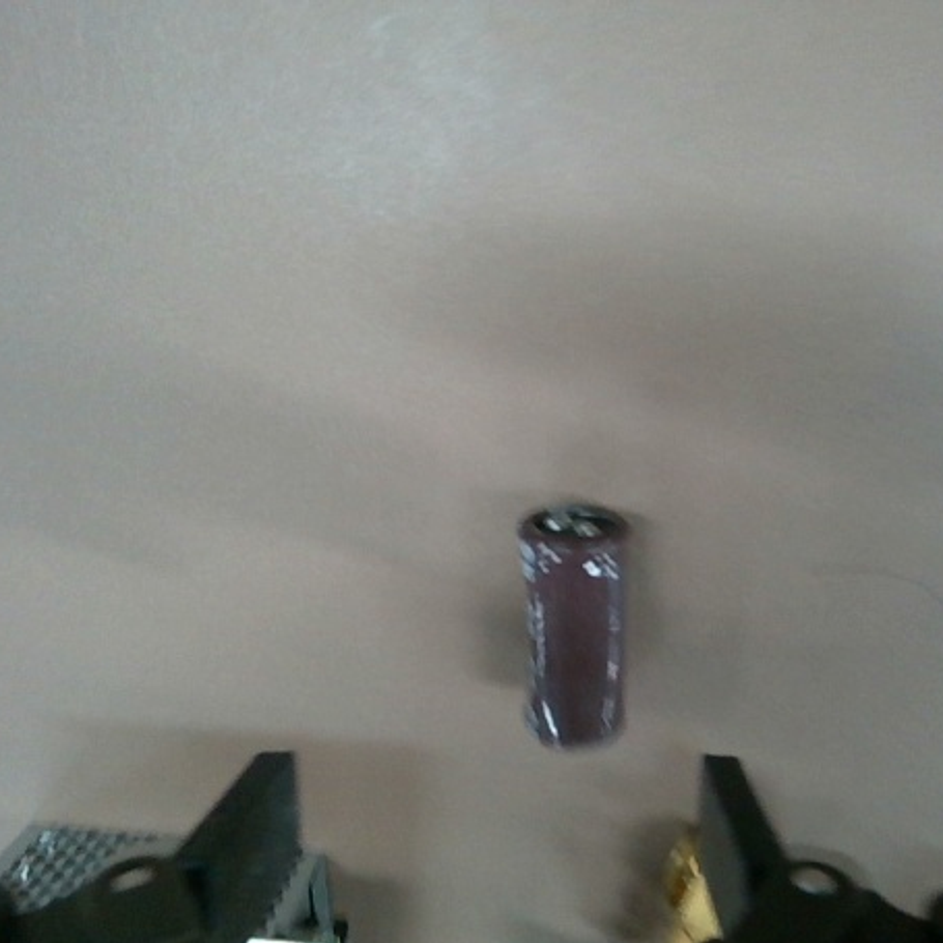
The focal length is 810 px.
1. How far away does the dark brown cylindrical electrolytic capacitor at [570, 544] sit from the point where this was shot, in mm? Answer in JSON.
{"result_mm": 206}
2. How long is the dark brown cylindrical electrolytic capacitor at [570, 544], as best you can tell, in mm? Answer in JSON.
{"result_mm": 65}
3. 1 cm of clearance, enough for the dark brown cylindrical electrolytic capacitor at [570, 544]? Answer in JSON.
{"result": false}
